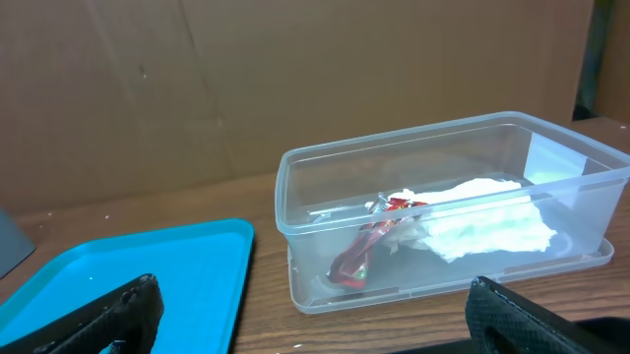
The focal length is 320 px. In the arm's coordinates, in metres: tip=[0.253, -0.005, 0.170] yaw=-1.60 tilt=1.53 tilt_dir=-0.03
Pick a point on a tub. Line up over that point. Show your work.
Tub: pixel (325, 226)
Spot straight below the gripper: below the picture
Offset right in the picture ≈ -0.004 m
Offset up in the picture ≈ 0.154 m
Picture right, in the arm's axes = (cos(yaw), sin(yaw)) = (cos(-1.60), sin(-1.60)) = (-0.029, -1.000)
Picture up, in the arm's axes = (-sin(yaw), cos(yaw)) = (1.000, -0.029)
Move = offset right * picture right + offset up * picture up = -0.004 * (-0.029, -1.000) + 0.154 * (1.000, -0.029) = (0.154, 0.000) m
Goal = tip + move = (0.253, -0.005) + (0.154, 0.000) = (0.407, -0.005) m
Length of the move = sqrt(0.154^2 + 0.000^2) = 0.154 m
Already lined up (within 0.02 m)? 0.154 >= 0.02, so no
